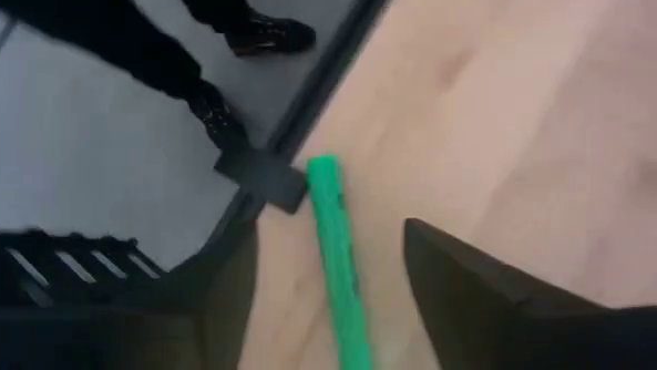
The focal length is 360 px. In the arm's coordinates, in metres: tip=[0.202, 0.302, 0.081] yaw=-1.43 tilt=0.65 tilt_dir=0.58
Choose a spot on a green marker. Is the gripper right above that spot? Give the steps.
Green marker: at (338, 260)
Going straight down, the gripper lands at: (370, 242)
Error right in the image ≈ -0.014 m
Error up in the image ≈ -0.009 m
Image right, in the arm's axes = (cos(yaw), sin(yaw)) = (cos(-1.43), sin(-1.43)) = (0.140, -0.990)
Image up, in the arm's axes = (-sin(yaw), cos(yaw)) = (0.990, 0.140)
Move = error right × image right + error up × image up = -0.014 × (0.140, -0.990) + (-0.009) × (0.990, 0.140) = (-0.011, 0.013) m
Goal = tip + move = (0.202, 0.302) + (-0.011, 0.013) = (0.191, 0.315) m
Distance to move = √((-0.011)² + 0.013²) = 0.017 m
Lined up (within 0.02 m)? 0.017 < 0.02, so yes
